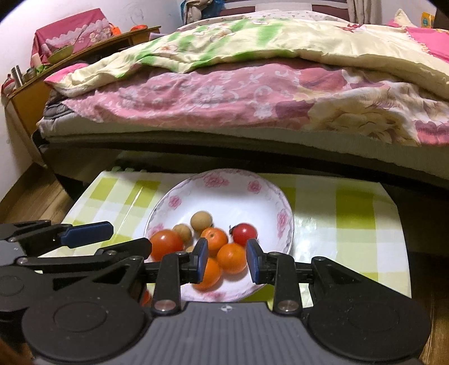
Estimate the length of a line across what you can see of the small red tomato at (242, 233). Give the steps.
True size ~ 2.8 cm
Edge pixels: (232, 239), (255, 228)
Apparent size = sqrt((255 - 232)**2 + (239 - 228)**2) = 25 px
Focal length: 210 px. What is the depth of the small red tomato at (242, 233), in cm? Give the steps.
Distance = focal length * true size / apparent size = 210 * 2.8 / 25 = 23.5 cm
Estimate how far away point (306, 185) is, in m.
0.264
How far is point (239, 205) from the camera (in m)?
0.275
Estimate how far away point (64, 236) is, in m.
0.128
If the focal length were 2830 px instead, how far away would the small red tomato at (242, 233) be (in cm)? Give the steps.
Distance = focal length * true size / apparent size = 2830 * 2.8 / 25 = 317.0 cm
